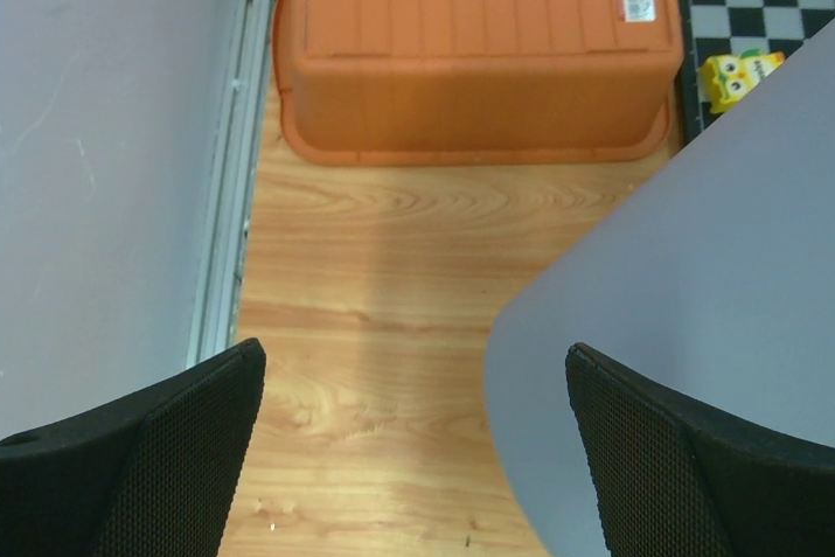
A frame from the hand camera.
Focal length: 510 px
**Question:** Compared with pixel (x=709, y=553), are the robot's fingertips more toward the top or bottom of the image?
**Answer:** top

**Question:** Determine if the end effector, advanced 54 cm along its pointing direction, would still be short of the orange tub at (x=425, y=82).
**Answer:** nope

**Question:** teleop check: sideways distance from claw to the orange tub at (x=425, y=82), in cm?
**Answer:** 0.3 cm right

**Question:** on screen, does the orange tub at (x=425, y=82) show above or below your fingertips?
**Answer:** above

